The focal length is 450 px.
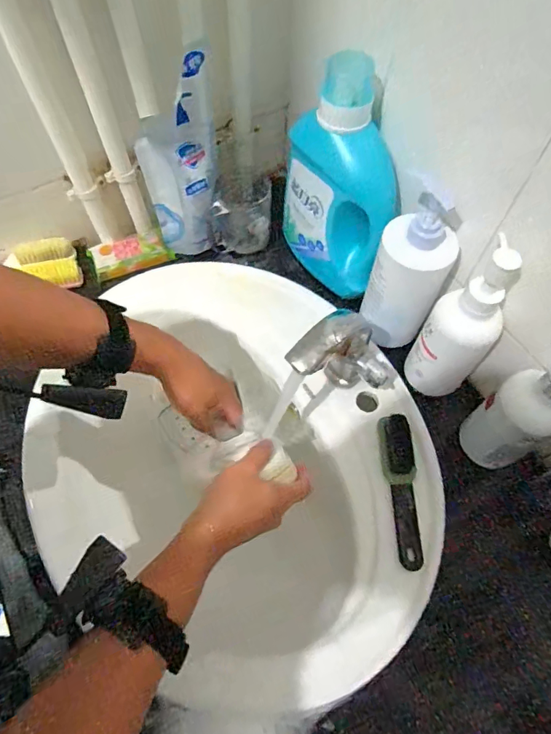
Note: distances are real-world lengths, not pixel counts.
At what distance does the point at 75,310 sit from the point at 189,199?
294 mm

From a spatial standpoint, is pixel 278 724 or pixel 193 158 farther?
pixel 193 158

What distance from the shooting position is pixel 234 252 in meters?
0.679

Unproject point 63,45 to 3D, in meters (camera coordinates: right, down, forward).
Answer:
(-0.231, -0.349, 0.491)

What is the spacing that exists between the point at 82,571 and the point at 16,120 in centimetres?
51.1

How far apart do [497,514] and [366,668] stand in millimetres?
216

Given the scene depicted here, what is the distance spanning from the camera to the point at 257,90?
630 mm

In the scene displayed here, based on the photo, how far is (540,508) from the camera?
48.9 centimetres

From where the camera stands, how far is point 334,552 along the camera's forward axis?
489 mm

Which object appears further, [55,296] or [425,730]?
[425,730]

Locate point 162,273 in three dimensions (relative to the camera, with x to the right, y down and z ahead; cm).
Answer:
(-16.0, -13.3, 64.2)

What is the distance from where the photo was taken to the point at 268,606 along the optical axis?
1.540 feet

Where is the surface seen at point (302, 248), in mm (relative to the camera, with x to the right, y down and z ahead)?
(38, -168, 638)

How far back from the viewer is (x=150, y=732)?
1.344 feet

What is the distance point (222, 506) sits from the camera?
40.5cm

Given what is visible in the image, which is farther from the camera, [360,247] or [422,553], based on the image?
[360,247]

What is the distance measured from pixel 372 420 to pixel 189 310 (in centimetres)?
29.2

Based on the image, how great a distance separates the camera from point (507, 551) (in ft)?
1.604

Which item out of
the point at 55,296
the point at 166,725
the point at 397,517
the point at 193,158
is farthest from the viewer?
the point at 193,158

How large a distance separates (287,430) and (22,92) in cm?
50.2

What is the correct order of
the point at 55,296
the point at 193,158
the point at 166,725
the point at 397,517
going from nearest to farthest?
the point at 55,296
the point at 166,725
the point at 397,517
the point at 193,158

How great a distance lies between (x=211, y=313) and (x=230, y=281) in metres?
0.052

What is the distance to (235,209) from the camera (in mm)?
614
